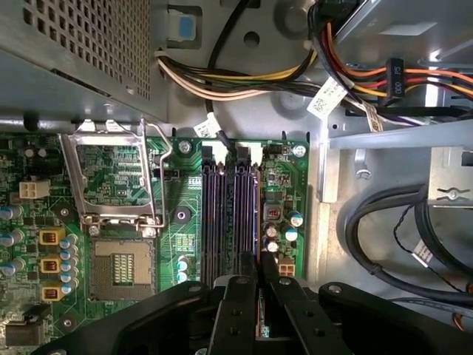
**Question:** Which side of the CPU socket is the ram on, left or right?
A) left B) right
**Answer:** B)

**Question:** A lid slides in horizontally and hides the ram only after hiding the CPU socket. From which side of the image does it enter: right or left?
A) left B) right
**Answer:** A)

